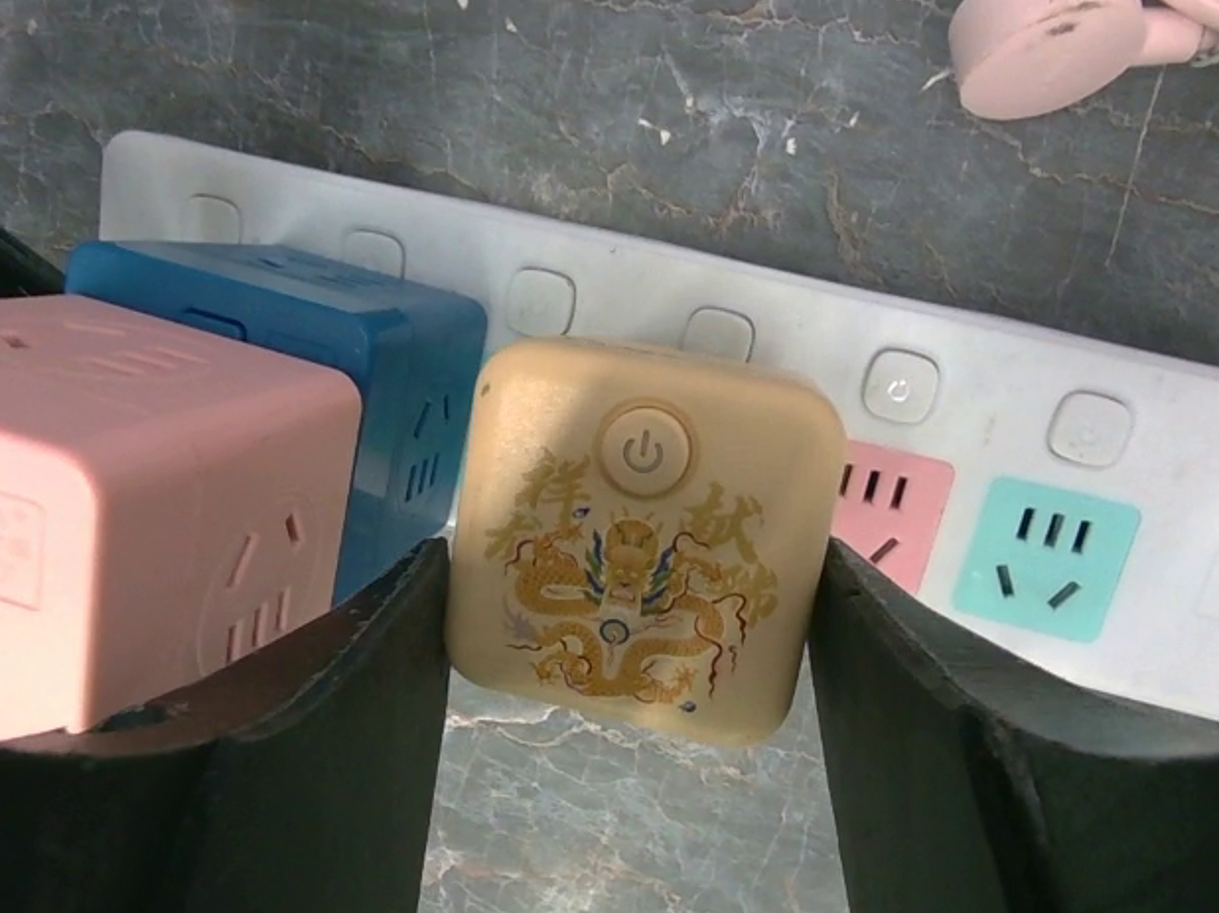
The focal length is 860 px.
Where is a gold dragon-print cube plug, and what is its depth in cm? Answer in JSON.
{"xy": [655, 456], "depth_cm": 12.5}
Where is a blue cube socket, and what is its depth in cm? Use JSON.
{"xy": [279, 298], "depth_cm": 14.5}
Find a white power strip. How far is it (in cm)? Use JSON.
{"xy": [1143, 482], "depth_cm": 18.7}
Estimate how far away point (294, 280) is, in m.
0.16
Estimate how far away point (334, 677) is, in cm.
8.7
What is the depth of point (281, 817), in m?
0.07
